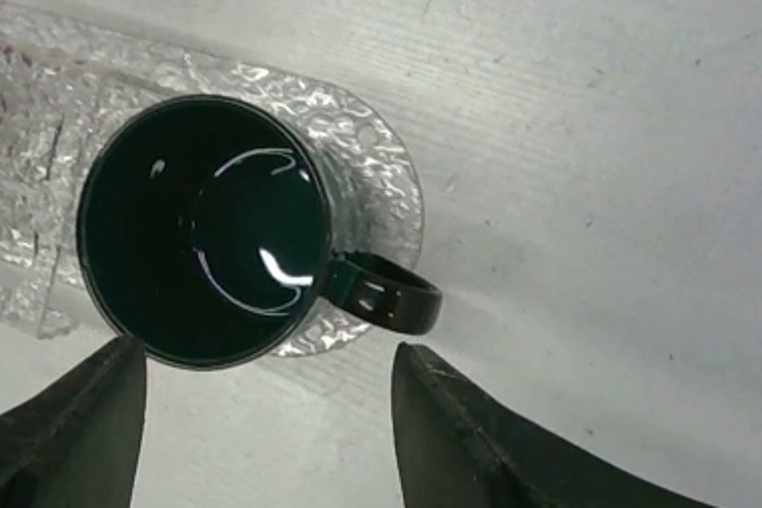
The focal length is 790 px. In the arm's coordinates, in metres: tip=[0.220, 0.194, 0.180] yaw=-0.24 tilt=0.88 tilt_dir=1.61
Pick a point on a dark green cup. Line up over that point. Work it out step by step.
Dark green cup: pixel (219, 221)
Where the gripper would land: (376, 308)
Gap right in the image ≈ -0.080 m
Gap up in the image ≈ 0.029 m
Image right, in the arm's axes = (cos(yaw), sin(yaw)) = (cos(-0.24), sin(-0.24)) = (0.971, -0.238)
Image up, in the arm's axes = (-sin(yaw), cos(yaw)) = (0.238, 0.971)
Move = gap right × image right + gap up × image up = -0.080 × (0.971, -0.238) + 0.029 × (0.238, 0.971) = (-0.071, 0.047) m
Target = tip + move = (0.220, 0.194) + (-0.071, 0.047) = (0.149, 0.241) m
Distance to move = √((-0.071)² + 0.047²) = 0.085 m
Lined up already (within 0.02 m)? 0.085 ≥ 0.02, so no
